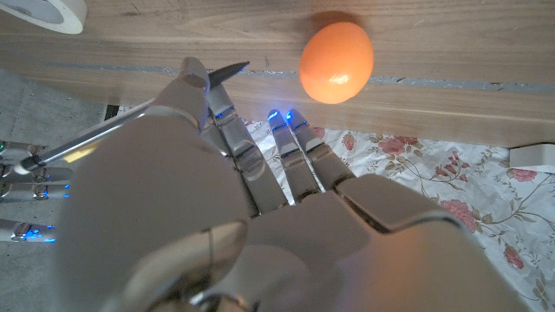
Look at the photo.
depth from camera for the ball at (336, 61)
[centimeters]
18.5
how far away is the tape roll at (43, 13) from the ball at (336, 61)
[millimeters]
364
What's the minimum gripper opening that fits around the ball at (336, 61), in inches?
2.8
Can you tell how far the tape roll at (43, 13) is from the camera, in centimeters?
24.5
